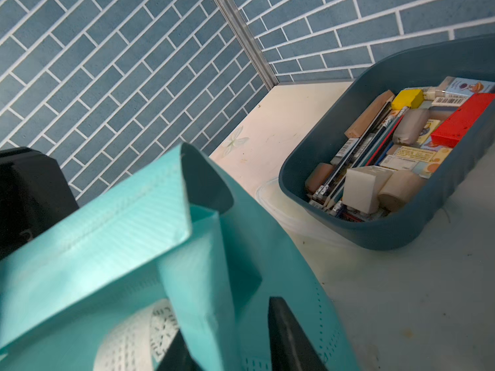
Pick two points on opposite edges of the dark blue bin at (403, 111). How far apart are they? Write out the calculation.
True size ≈ 17.7 cm
Edges: (360, 76), (471, 168)
Size in pixels = sqrt((471 - 360)^2 + (168 - 76)^2) = 144 px
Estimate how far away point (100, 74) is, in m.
0.602
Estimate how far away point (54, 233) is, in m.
0.081
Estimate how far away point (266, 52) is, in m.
0.689
